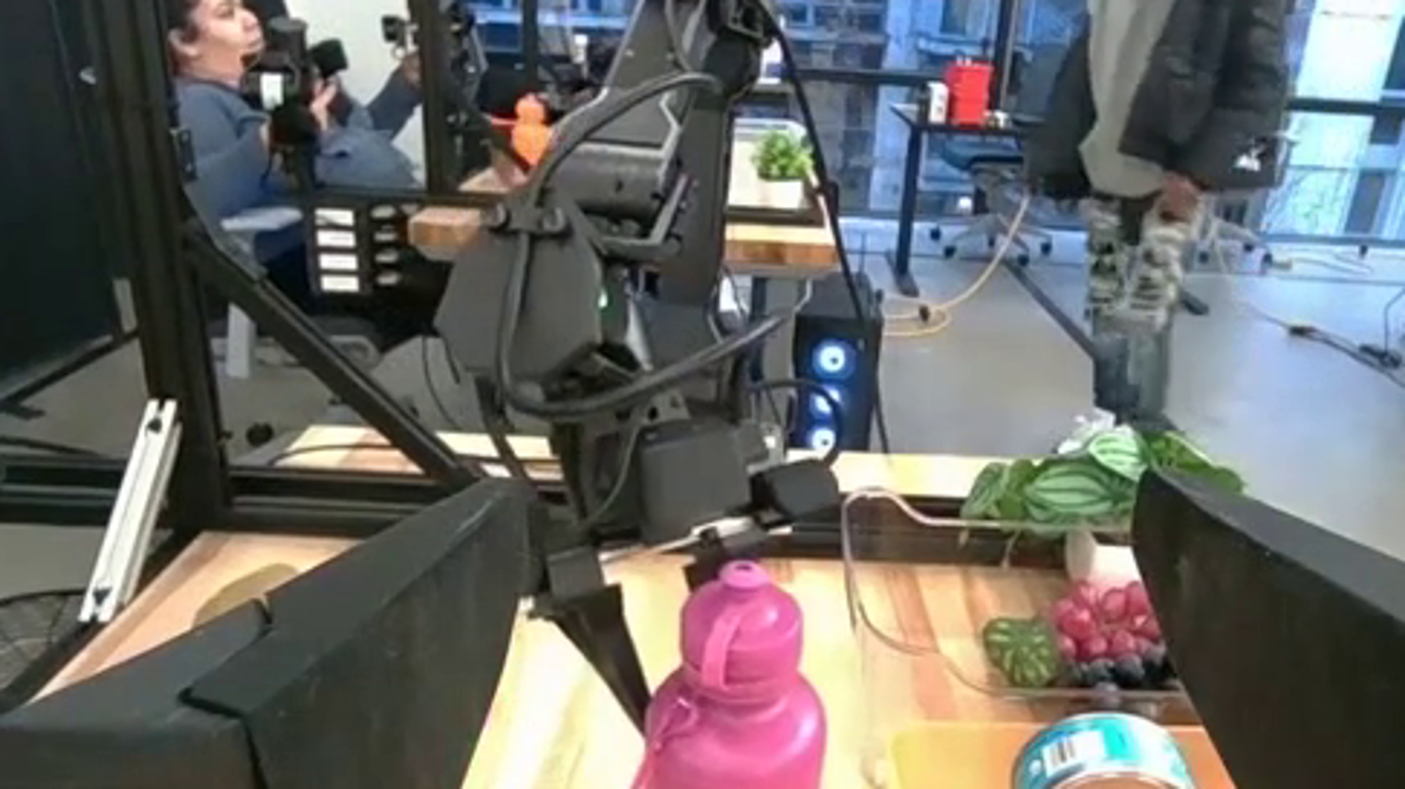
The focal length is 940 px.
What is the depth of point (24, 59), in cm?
276.5
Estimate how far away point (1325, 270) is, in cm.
477.0
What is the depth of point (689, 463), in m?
0.38
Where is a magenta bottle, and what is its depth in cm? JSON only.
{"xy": [732, 718], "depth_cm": 37.0}
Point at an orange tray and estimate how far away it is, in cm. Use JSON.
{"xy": [952, 758], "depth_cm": 46.7}
